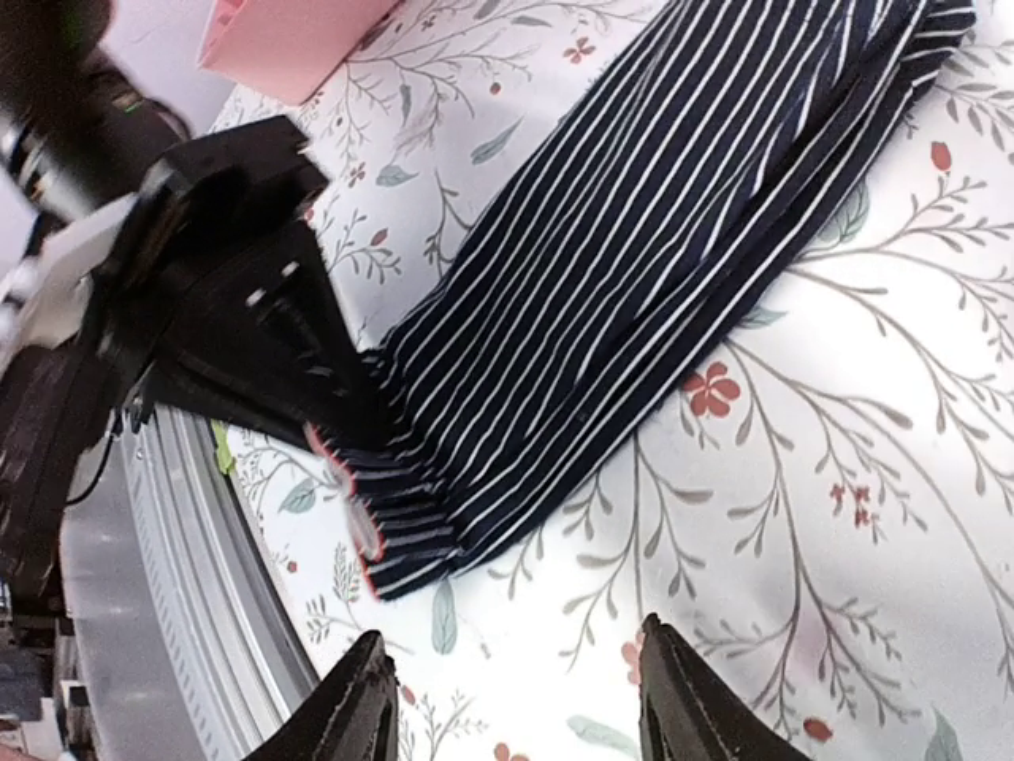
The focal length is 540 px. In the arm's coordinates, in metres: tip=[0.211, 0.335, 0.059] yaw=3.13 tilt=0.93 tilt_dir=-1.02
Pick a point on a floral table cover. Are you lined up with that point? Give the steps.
Floral table cover: at (811, 508)
Where the gripper would land if lowered straight down: (628, 617)
Gap right in the picture ~ 0.051 m
Gap up in the picture ~ 0.025 m
Picture right, in the arm's axes = (cos(yaw), sin(yaw)) = (cos(3.13), sin(3.13)) = (-1.000, 0.012)
Picture up, in the arm's axes = (-sin(yaw), cos(yaw)) = (-0.012, -1.000)
Move = gap right * picture right + gap up * picture up = 0.051 * (-1.000, 0.012) + 0.025 * (-0.012, -1.000) = (-0.051, -0.024) m
Goal = tip + move = (0.211, 0.335) + (-0.051, -0.024) = (0.160, 0.311) m
Length of the move = sqrt((-0.051)**2 + (-0.024)**2) = 0.056 m
Lined up (within 0.02 m)? 0.056 >= 0.02, so no
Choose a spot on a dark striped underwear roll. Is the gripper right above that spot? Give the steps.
Dark striped underwear roll: at (726, 133)
Where the gripper would land if lowered straight down: (628, 617)
Gap right in the picture ~ 0.050 m
Gap up in the picture ~ 0.128 m
Picture right, in the arm's axes = (cos(yaw), sin(yaw)) = (cos(3.13), sin(3.13)) = (-1.000, 0.012)
Picture up, in the arm's axes = (-sin(yaw), cos(yaw)) = (-0.012, -1.000)
Move = gap right * picture right + gap up * picture up = 0.050 * (-1.000, 0.012) + 0.128 * (-0.012, -1.000) = (-0.052, -0.127) m
Goal = tip + move = (0.211, 0.335) + (-0.052, -0.127) = (0.159, 0.208) m
Length of the move = sqrt((-0.052)**2 + (-0.127)**2) = 0.137 m
Lined up (within 0.02 m)? 0.137 >= 0.02, so no
